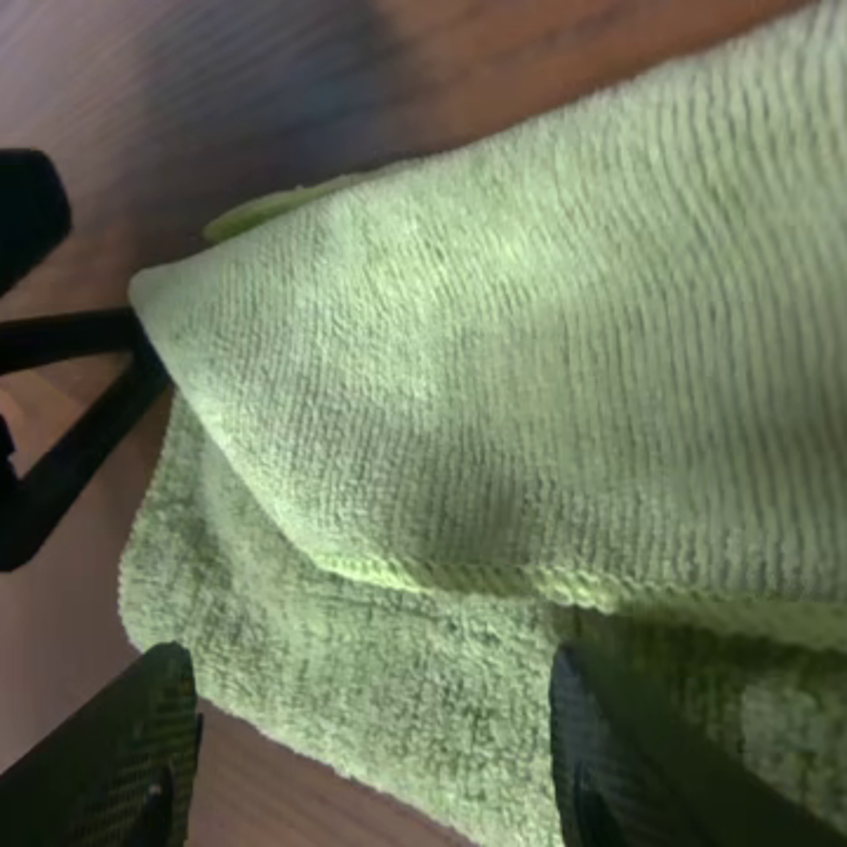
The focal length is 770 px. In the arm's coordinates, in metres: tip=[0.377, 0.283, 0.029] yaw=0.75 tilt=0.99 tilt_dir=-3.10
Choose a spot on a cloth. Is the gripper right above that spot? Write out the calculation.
Cloth: pixel (648, 379)
Where the gripper would land: (507, 673)
Error right in the picture ≈ 0.026 m
Error up in the picture ≈ 0.040 m
Picture right, in the arm's axes = (cos(yaw), sin(yaw)) = (cos(0.75), sin(0.75)) = (0.732, 0.682)
Picture up, in the arm's axes = (-sin(yaw), cos(yaw)) = (-0.682, 0.732)
Move = error right × picture right + error up × picture up = 0.026 × (0.732, 0.682) + 0.040 × (-0.682, 0.732) = (-0.008, 0.047) m
Goal = tip + move = (0.377, 0.283) + (-0.008, 0.047) = (0.369, 0.330) m
Length of the move = √((-0.008)² + 0.047²) = 0.048 m
Lined up (within 0.02 m)? 0.048 ≥ 0.02, so no
